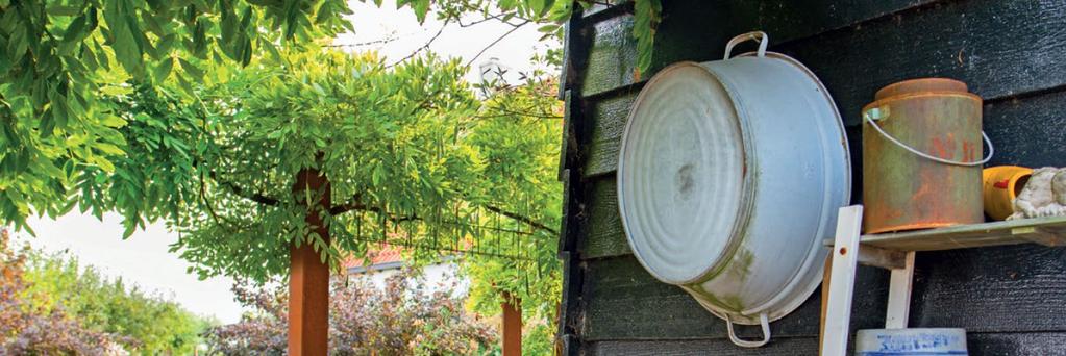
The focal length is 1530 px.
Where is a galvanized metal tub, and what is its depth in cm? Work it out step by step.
Location: (735, 181)
Endpoints: (730, 41), (743, 346)
Apparent size = sqrt((743 - 730)**2 + (346 - 41)**2) = 305 px
Physical size ~ 62.8 cm
Depth = focal length * physical size / apparent size = 1530 * 62.8 / 305 = 315.0 cm
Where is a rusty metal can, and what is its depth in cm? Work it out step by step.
Location: (922, 157)
Endpoints: (912, 229), (933, 78)
Apparent size = sqrt((933 - 912)**2 + (229 - 78)**2) = 152 px
Physical size ~ 27.7 cm
Depth = focal length * physical size / apparent size = 1530 * 27.7 / 152 = 278.8 cm
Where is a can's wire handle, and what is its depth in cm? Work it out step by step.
Location: (918, 152)
Endpoints: (863, 119), (987, 162)
Apparent size = sqrt((987 - 863)**2 + (162 - 119)**2) = 131 px
Physical size ~ 24.6 cm
Depth = focal length * physical size / apparent size = 1530 * 24.6 / 131 = 287.3 cm
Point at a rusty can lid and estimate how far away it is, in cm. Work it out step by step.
Location: (921, 86)
Endpoints: (877, 91), (965, 83)
Apparent size = sqrt((965 - 877)**2 + (91 - 83)**2) = 88 px
Physical size ~ 15.9 cm
Depth = focal length * physical size / apparent size = 1530 * 15.9 / 88 = 276.4 cm
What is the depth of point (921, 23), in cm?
306.0
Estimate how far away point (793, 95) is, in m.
3.14
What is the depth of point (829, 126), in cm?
310.9
